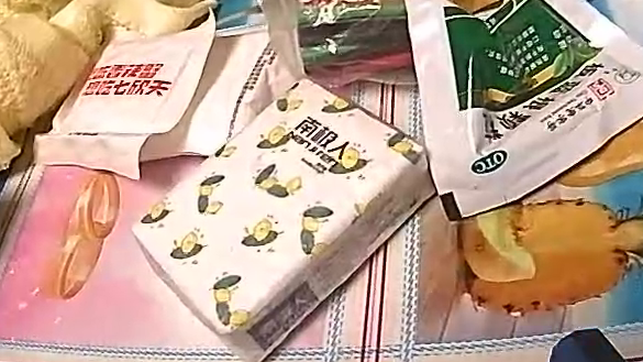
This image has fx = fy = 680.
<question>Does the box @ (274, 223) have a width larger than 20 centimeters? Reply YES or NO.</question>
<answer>NO</answer>
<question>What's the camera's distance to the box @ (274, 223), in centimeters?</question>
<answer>17.8 centimeters</answer>
